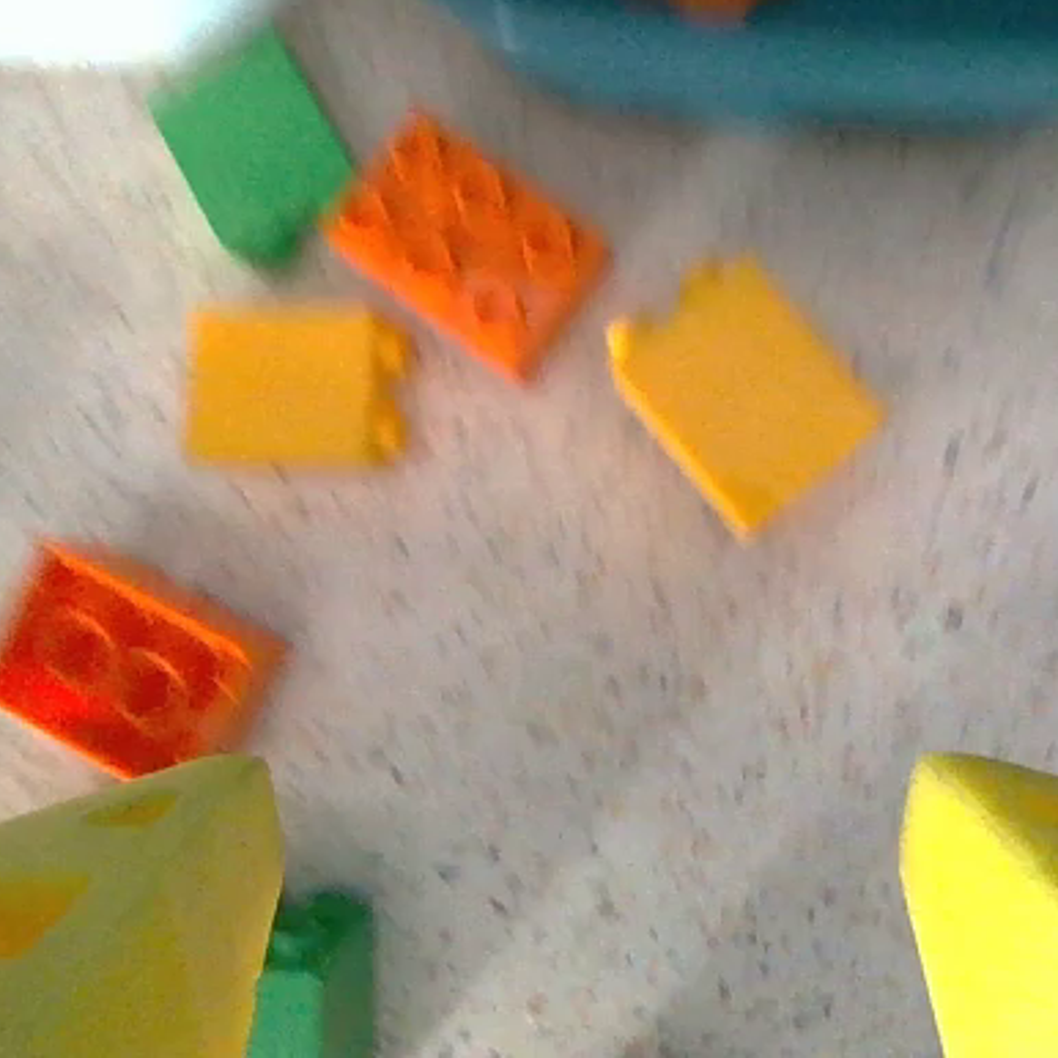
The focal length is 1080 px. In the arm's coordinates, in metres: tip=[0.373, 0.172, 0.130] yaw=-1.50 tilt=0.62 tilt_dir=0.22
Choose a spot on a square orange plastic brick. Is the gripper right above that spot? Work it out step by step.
Square orange plastic brick: at (467, 242)
Spot straight below the gripper: (652, 682)
Offset right in the image: about -0.033 m
Offset up in the image: about 0.084 m
Image right, in the arm's axes = (cos(yaw), sin(yaw)) = (cos(-1.50), sin(-1.50)) = (0.071, -0.997)
Image up, in the arm's axes = (-sin(yaw), cos(yaw)) = (0.997, 0.071)
Move = offset right * image right + offset up * image up = -0.033 * (0.071, -0.997) + 0.084 * (0.997, 0.071) = (0.081, 0.039) m
Goal = tip + move = (0.373, 0.172) + (0.081, 0.039) = (0.454, 0.211) m
Distance to move = sqrt(0.081^2 + 0.039^2) = 0.090 m
Lined up (within 0.02 m)? 0.090 >= 0.02, so no
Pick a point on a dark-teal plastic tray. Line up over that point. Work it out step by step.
Dark-teal plastic tray: at (845, 58)
Spot straight below the gripper: (652, 682)
Offset right in the image: about 0.033 m
Offset up in the image: about 0.094 m
Image right, in the arm's axes = (cos(yaw), sin(yaw)) = (cos(-1.50), sin(-1.50)) = (0.071, -0.997)
Image up, in the arm's axes = (-sin(yaw), cos(yaw)) = (0.997, 0.071)
Move = offset right * image right + offset up * image up = 0.033 * (0.071, -0.997) + 0.094 * (0.997, 0.071) = (0.096, -0.026) m
Goal = tip + move = (0.373, 0.172) + (0.096, -0.026) = (0.469, 0.146) m
Distance to move = sqrt(0.096^2 + (-0.026)^2) = 0.099 m
Lined up already (within 0.02 m)? 0.099 >= 0.02, so no
